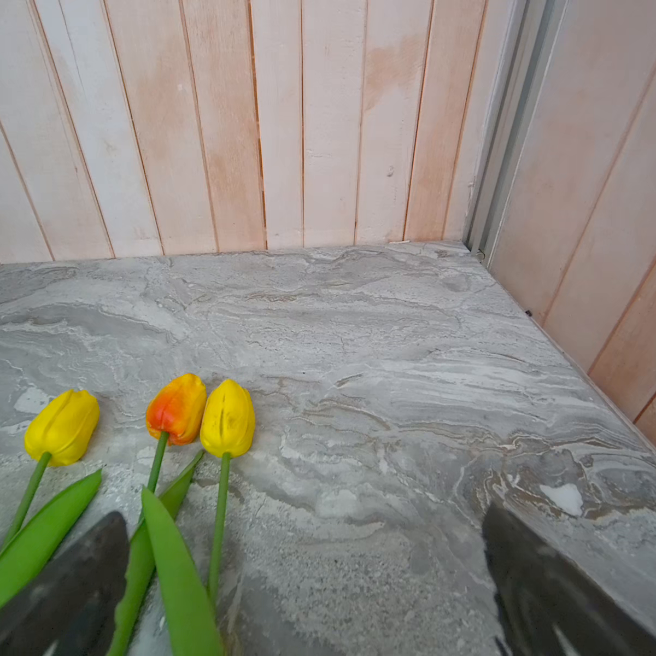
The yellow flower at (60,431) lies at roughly 8.8 inches from the camera.
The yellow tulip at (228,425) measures 1.3 inches across.
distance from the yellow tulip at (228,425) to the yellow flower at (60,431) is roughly 4.0 inches
